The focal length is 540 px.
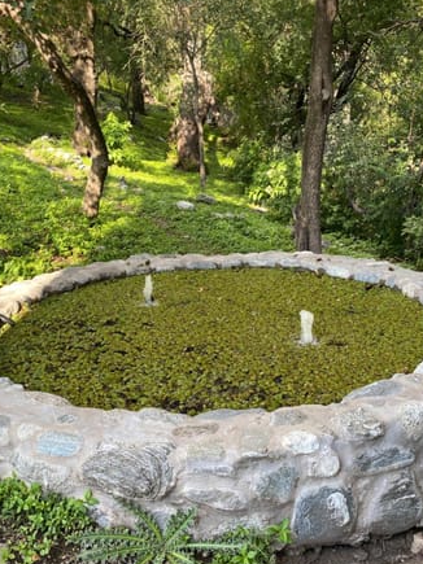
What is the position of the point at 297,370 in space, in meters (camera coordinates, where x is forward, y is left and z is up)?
(3.02, -0.48, -0.50)

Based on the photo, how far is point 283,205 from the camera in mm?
9691

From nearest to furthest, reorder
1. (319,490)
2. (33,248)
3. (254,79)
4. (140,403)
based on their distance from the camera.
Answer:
(319,490) → (140,403) → (33,248) → (254,79)

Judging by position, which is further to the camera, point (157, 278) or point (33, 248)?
point (33, 248)

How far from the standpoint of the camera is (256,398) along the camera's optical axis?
274 centimetres

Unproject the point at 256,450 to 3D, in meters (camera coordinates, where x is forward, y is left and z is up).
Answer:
(2.01, -0.17, -0.64)

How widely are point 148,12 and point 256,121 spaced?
11.0 ft

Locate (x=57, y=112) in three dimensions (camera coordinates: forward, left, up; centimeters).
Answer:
(1584, 443, 488)

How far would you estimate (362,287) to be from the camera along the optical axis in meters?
4.39

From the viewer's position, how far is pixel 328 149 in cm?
897

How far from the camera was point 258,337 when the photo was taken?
3449 millimetres

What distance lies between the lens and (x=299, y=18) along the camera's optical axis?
1037 centimetres

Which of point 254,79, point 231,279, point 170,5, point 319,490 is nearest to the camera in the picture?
point 319,490

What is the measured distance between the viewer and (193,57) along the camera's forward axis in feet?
35.9

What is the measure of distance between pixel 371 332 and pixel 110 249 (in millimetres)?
3306

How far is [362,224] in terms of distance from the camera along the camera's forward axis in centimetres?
850

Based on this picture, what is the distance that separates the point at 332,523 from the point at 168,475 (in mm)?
685

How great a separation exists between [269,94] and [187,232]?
6308 millimetres

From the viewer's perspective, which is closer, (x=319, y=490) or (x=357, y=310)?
(x=319, y=490)

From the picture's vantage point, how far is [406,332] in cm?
349

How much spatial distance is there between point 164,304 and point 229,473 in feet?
6.94

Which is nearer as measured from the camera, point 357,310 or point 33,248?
point 357,310

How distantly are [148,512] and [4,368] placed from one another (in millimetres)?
1411
